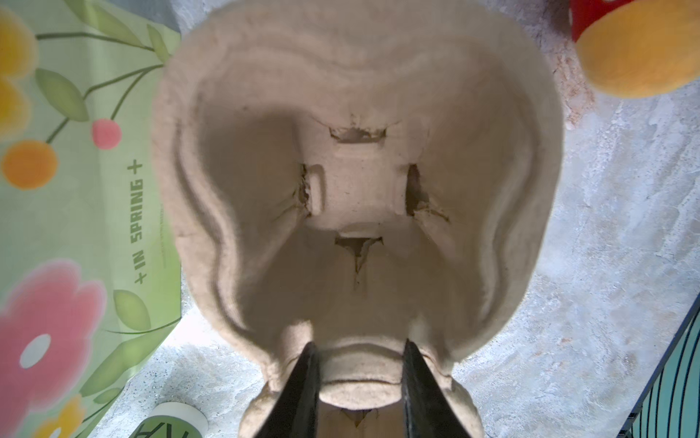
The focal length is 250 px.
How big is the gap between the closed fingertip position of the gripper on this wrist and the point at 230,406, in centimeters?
25.5

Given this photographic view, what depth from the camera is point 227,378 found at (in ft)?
0.801

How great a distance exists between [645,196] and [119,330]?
363 millimetres

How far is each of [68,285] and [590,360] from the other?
1.254ft

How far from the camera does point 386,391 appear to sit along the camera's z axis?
3.55 inches

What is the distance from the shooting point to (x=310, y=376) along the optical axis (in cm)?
7.8

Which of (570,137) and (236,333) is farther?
(570,137)

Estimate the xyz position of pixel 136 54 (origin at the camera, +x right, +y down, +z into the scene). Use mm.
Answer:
(-108, -72, 118)

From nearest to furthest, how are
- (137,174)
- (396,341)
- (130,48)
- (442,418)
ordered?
1. (442,418)
2. (396,341)
3. (130,48)
4. (137,174)

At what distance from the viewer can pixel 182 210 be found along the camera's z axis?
65 millimetres

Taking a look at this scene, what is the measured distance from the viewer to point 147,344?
6.98 inches

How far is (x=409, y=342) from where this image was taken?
0.089 metres

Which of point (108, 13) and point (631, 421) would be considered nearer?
point (108, 13)

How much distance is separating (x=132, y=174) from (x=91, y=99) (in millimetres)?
40

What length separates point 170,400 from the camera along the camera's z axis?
0.257 metres

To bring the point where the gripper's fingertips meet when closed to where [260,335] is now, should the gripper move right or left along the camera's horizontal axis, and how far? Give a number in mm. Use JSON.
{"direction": "left", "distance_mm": 33}

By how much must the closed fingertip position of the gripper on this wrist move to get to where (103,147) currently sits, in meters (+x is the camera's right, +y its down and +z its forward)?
(-0.118, -0.080, 0.020)

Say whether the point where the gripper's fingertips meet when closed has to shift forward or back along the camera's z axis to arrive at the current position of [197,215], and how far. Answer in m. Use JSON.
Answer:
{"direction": "back", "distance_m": 0.028}

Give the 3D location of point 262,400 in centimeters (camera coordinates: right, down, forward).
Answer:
(-3.6, 6.4, 9.0)

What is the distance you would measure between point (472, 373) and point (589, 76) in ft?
0.783

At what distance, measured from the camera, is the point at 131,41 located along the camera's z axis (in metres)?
0.114

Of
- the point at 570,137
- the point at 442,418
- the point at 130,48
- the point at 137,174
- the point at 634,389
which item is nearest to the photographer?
the point at 442,418

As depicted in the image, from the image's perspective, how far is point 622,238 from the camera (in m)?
0.187

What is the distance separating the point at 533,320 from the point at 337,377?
0.678 feet

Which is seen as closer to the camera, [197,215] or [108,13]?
[197,215]

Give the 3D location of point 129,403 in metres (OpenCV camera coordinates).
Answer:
(-0.244, 0.185, 0.259)

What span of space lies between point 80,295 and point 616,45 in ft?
0.869
